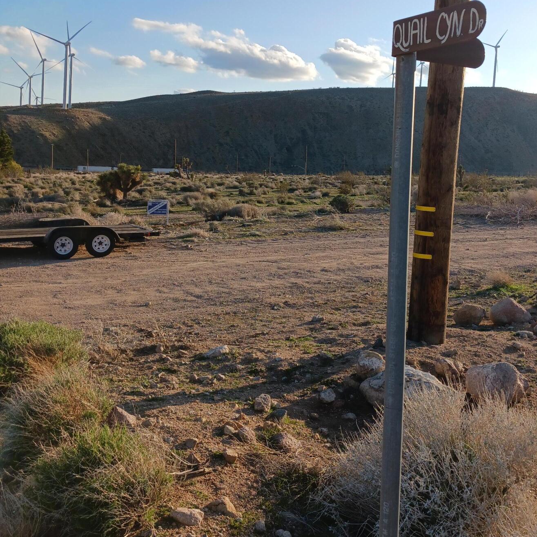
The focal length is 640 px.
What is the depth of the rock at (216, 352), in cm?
495.0
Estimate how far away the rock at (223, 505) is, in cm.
275.2
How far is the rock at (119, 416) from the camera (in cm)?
367.7
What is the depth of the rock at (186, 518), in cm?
268.3
